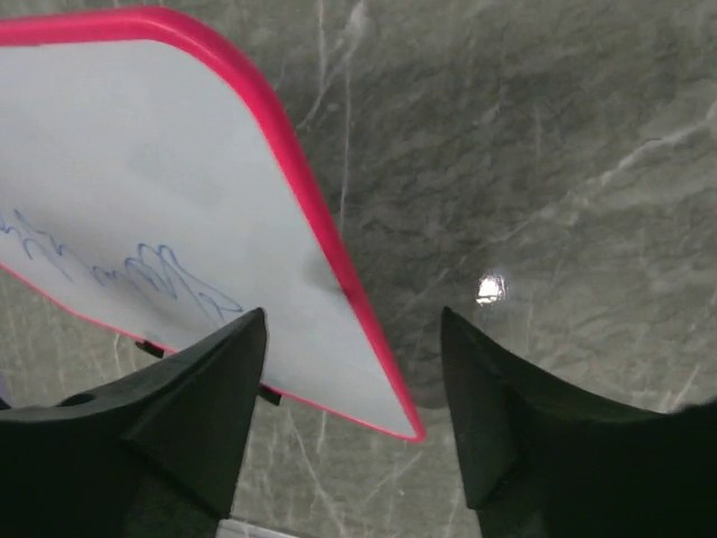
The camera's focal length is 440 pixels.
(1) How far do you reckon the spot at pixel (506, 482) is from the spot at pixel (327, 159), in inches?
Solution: 10.4 inches
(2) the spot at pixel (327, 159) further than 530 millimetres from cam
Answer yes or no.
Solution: no
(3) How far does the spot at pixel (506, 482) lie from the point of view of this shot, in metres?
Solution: 0.080 metres
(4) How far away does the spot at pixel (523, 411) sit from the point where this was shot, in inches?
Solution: 2.8 inches
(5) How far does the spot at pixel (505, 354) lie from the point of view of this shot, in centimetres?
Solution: 10.1 centimetres
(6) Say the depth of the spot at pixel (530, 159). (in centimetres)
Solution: 25.3 centimetres
